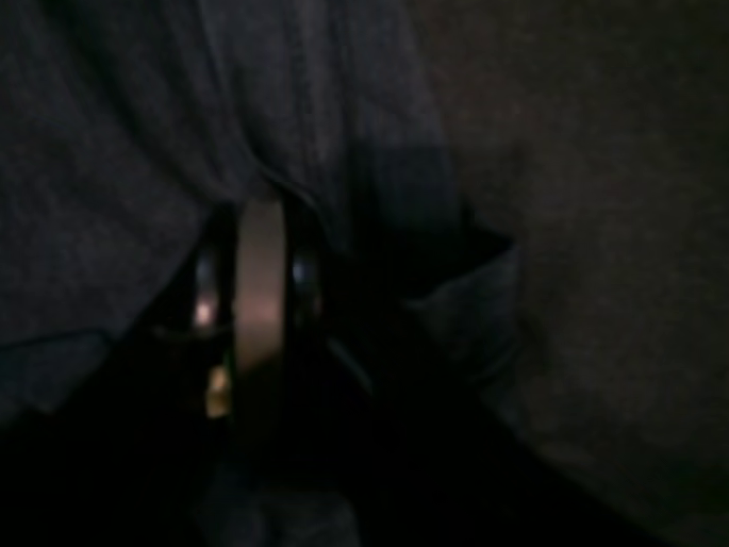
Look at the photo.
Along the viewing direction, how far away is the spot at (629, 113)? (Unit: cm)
12.4 centimeters
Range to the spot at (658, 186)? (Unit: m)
0.129 meters
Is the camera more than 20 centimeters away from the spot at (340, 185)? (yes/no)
no
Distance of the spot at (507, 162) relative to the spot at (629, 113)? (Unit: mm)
25 millimeters
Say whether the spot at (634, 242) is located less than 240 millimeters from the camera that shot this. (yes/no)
yes
